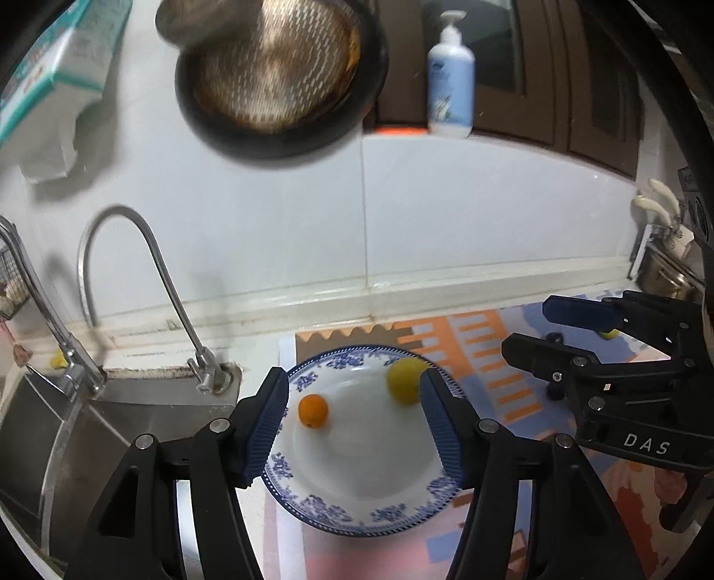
The point at 570,264 sits 41.0 cm from the camera.
Measured from the camera, the closer of the yellow citrus at 404,380 and the point at 308,195 is the yellow citrus at 404,380.
Of the two, the point at 506,251 and the point at 170,162, the farther is the point at 506,251.
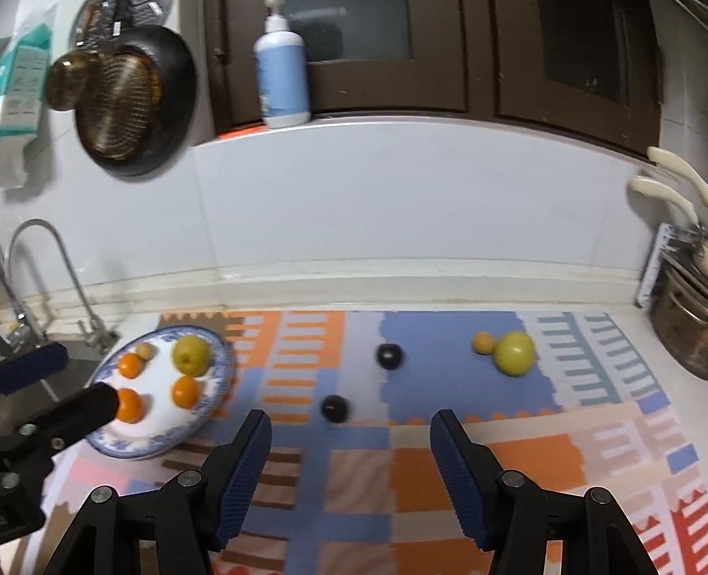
The point at 582,140 sits 37.2 cm from the camera.
Measured from the camera, the closer of the yellow-green apple at 192,354 and the point at 513,323 is the yellow-green apple at 192,354.
Of the two, the small tan fruit at 146,350 and the blue-and-white plate at 218,387, the farther is the small tan fruit.
